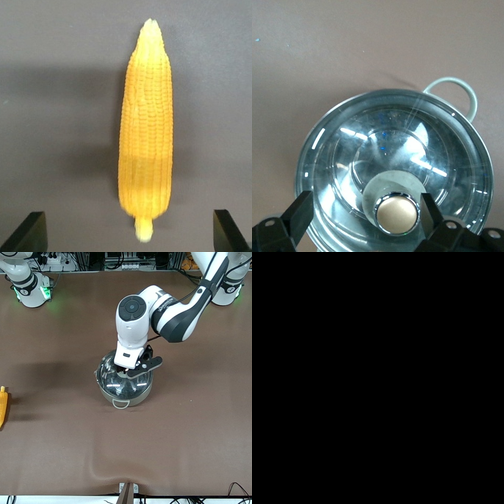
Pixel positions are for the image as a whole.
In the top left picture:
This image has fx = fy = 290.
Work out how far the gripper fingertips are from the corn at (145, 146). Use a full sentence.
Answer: The corn at (145, 146) lies roughly 0.080 meters from the fingertips.
